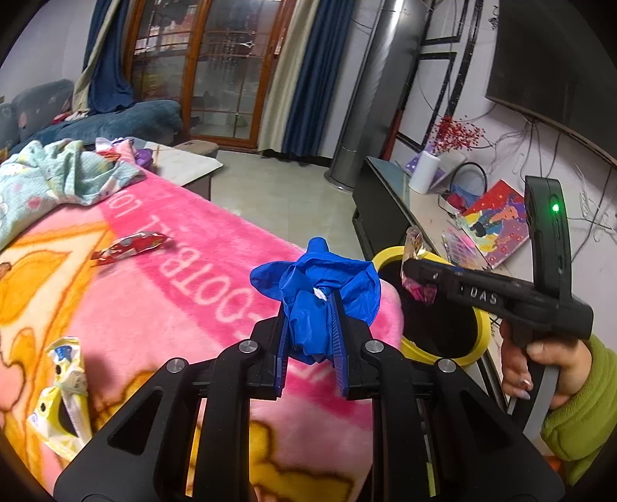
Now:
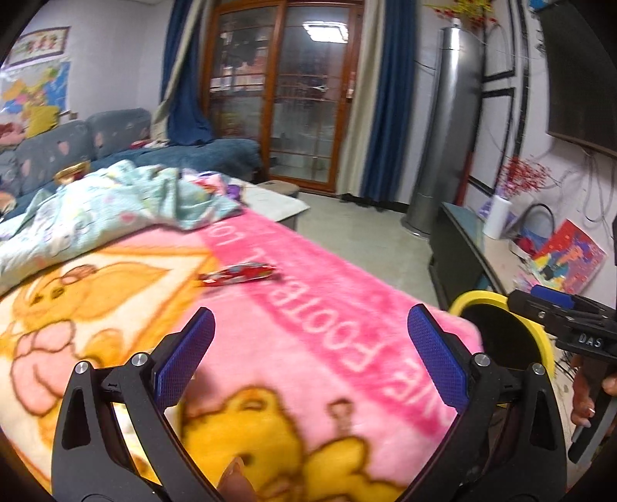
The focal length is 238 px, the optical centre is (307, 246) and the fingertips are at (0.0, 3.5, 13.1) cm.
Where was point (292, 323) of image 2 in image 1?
[183, 296]
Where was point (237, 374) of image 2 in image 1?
[132, 360]
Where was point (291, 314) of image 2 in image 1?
[181, 285]
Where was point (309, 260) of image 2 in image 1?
[205, 222]
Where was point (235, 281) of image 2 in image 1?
[128, 255]
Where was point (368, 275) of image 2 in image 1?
[269, 234]
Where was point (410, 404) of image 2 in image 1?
[316, 382]
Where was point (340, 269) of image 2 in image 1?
[237, 229]
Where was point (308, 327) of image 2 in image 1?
[199, 299]
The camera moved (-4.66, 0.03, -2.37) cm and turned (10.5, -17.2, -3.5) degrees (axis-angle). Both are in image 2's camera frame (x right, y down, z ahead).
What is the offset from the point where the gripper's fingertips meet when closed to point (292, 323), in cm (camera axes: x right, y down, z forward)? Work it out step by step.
Match in image 1: (183, 296)
Lens distortion: too large to triangulate
Depth by eye: about 25.3 cm
Right of the camera: about -1.7 cm
Down from the camera: about 8.6 cm
From the fingertips = (right, down, depth) - fingertips = (-1.7, 8.6, 25.3) - (0.0, 3.5, 13.1) = (-1.7, 5.1, 12.2) cm
If I closed now, would that point be between the fingertips? no
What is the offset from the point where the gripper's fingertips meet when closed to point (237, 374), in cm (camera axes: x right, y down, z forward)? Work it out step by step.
Match in image 1: (132, 360)
Lens distortion: too large to triangulate
Depth by eye: about 18.8 cm
Right of the camera: about -6.4 cm
Down from the camera: about 11.8 cm
From the fingertips = (right, down, depth) - fingertips = (-6.4, 11.8, 18.8) - (0.0, 3.5, 13.1) = (-6.4, 8.3, 5.7) cm
If I closed now, would that point be between the fingertips? no
